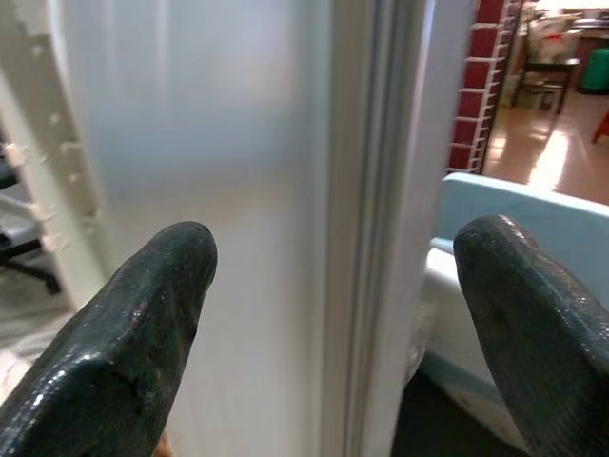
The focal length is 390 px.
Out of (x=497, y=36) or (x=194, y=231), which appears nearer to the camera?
(x=194, y=231)

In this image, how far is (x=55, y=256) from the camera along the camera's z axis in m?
0.850

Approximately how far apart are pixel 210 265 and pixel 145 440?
3.9 centimetres

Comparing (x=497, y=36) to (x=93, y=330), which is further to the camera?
(x=497, y=36)

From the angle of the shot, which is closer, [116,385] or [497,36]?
[116,385]

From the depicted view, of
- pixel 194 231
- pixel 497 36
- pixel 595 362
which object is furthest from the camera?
pixel 497 36

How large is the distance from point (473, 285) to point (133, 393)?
0.075 m

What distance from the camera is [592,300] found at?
6.5cm

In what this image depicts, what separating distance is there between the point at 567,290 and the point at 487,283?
19mm

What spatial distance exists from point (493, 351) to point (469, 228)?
1.51 inches

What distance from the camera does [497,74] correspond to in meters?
0.664

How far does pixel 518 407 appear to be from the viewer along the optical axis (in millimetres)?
71

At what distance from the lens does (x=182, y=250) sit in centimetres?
8.0

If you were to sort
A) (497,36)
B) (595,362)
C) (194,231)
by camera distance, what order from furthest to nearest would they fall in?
(497,36)
(194,231)
(595,362)

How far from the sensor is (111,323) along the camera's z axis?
59mm

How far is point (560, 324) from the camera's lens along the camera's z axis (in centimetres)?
6.1

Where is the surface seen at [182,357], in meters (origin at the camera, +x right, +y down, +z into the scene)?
(-0.023, 0.026, 0.074)

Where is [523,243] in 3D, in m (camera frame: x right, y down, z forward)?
(0.047, 0.004, 0.083)

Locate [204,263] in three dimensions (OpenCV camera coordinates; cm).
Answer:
(-2.3, 0.9, 8.7)

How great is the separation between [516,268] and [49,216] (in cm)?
94.5

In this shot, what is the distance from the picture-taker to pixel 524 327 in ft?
0.231

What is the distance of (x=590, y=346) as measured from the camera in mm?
53

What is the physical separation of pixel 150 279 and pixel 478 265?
0.070m
